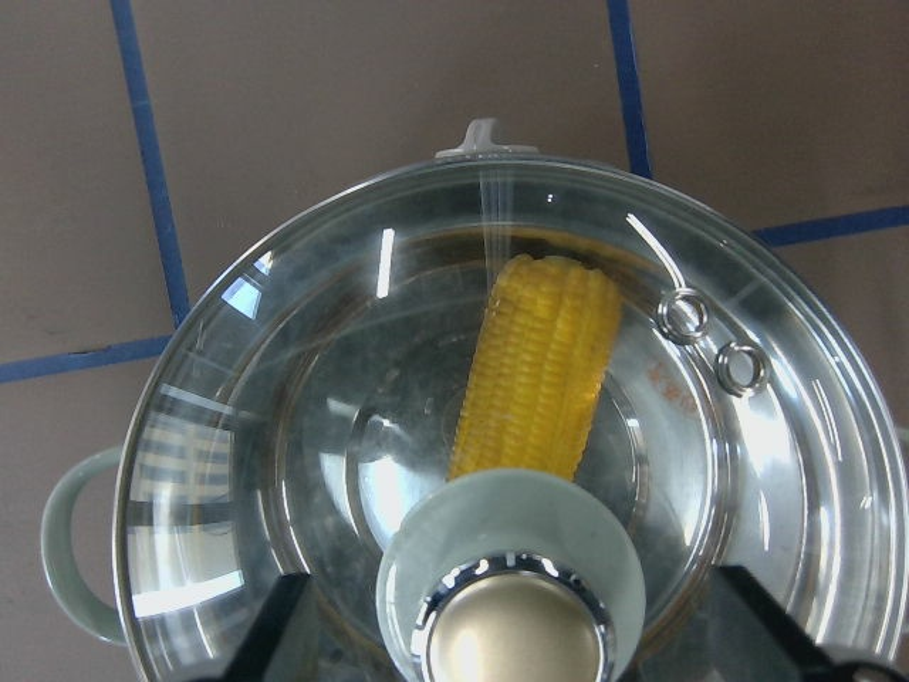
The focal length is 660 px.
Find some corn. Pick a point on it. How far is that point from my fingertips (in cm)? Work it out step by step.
Where the fingertips would meet: at (507, 583), depth ≈ 16.0 cm
Corn: at (554, 311), depth ≈ 23.5 cm
Forward = object depth − fingertip depth = 23.5 − 16.0 = 7.5 cm
Right of the fingertips ≈ 2.2 cm
Down from the fingertips ≈ -6.9 cm
Total distance = √(forward² + right² + down²) = √(7.5² + 2.2² + (-6.9)²) = 10.4 cm
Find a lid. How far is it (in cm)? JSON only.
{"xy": [298, 415], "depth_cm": 26.0}
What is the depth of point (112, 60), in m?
0.324
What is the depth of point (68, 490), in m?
0.219
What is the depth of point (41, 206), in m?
0.331
